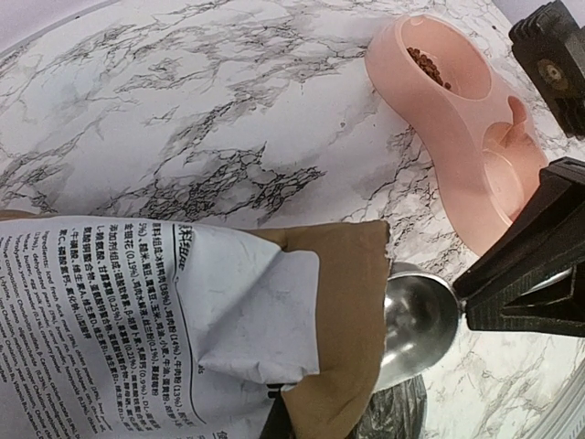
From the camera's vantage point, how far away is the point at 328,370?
0.257ft

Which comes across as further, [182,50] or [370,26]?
[370,26]

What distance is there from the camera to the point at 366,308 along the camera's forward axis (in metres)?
0.09

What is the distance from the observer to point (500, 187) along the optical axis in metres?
0.30

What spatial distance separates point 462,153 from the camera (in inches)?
10.11

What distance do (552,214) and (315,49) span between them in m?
0.28

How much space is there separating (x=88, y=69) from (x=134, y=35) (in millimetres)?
65

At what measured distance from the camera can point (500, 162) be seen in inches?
11.99

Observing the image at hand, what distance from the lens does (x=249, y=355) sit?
0.09 metres

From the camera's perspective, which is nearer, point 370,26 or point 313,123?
point 313,123

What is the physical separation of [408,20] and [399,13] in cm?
10.0

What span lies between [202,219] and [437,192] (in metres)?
0.22

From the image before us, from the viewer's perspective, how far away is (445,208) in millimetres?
282

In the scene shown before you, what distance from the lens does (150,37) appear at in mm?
268

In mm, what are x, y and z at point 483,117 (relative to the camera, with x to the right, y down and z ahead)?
(186, -109, 260)

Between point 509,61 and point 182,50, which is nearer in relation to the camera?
point 182,50

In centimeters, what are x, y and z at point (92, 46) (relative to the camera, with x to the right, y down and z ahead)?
(-23.1, -20.2, 25.3)

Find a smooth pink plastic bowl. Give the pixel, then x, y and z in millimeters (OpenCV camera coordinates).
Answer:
[457,155], at (151, -66, 262)
